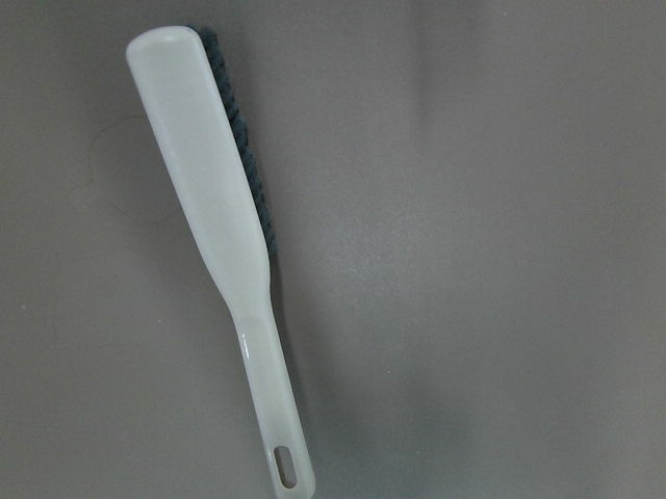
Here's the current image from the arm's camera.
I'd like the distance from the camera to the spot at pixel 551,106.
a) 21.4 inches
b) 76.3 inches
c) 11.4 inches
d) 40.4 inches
c
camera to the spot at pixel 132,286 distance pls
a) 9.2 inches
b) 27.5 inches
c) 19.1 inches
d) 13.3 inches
d
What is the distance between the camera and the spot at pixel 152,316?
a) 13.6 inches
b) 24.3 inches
a
